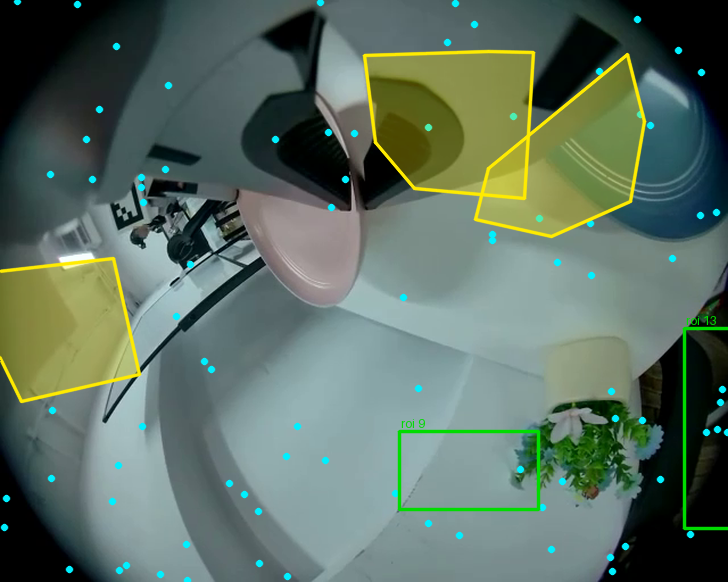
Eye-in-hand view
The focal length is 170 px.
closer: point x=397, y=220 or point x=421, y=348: point x=397, y=220
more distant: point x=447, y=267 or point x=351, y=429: point x=351, y=429
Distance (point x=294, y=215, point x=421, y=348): 0.478 meters
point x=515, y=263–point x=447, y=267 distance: 0.079 meters
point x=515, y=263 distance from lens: 0.143 meters
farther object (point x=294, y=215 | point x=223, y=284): point x=223, y=284
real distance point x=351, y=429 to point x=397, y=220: 0.479 meters
